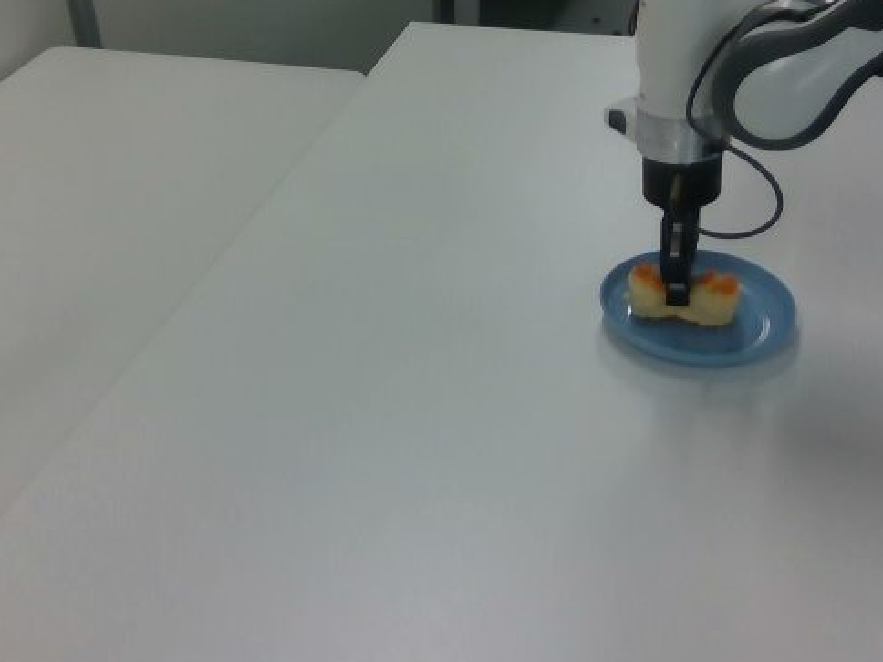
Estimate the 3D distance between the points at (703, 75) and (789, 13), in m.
0.092
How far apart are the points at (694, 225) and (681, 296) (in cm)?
8.4
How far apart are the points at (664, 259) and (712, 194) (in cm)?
7.6
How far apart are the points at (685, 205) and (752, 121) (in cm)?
17.5
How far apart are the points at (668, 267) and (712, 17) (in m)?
0.246
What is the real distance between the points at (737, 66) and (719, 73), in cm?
2.1
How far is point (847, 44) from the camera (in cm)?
85.7
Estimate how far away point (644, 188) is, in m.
1.098
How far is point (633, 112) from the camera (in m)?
1.063
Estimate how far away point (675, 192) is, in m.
1.066
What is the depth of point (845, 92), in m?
0.878
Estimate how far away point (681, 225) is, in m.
1.085
